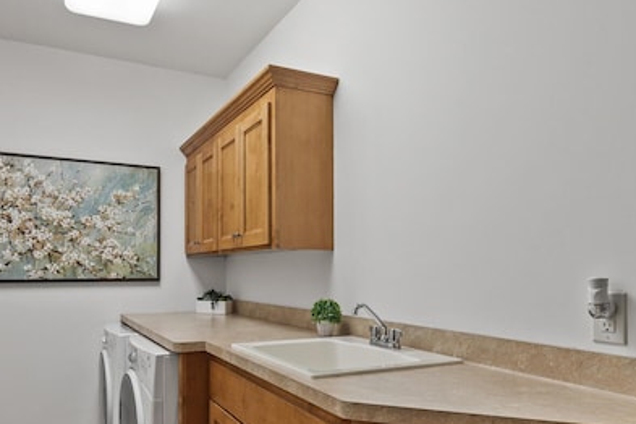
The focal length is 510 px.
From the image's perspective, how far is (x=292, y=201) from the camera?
7.82 feet

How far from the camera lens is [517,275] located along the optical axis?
1559 mm

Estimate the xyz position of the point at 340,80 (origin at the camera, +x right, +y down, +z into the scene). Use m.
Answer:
(0.10, -0.61, 2.48)

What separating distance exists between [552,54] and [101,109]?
2810 mm

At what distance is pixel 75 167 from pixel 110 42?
2.66 ft

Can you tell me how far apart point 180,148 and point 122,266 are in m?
0.92

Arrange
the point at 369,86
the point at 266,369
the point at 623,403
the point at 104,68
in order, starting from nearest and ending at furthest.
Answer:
the point at 623,403
the point at 266,369
the point at 369,86
the point at 104,68

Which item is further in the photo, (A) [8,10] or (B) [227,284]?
(B) [227,284]

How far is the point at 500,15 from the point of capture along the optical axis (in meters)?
1.69

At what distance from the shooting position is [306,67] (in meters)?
2.78

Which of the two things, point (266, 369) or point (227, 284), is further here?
point (227, 284)

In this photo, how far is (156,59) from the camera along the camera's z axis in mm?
3505

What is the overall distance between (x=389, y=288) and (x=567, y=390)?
86 cm

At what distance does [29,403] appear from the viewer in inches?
117

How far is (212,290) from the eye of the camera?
11.7 feet

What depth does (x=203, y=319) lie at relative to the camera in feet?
9.97

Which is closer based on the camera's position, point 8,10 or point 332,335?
point 332,335

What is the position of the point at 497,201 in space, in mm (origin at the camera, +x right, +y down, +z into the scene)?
(555, -27, 1645)

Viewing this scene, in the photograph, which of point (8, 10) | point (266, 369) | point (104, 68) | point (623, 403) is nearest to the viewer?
point (623, 403)

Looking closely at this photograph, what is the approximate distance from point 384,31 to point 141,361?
5.74 ft

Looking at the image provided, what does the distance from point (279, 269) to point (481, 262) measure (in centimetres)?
147

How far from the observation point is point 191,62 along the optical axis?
3.58 metres

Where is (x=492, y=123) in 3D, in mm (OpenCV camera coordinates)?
(544, -271, 1684)
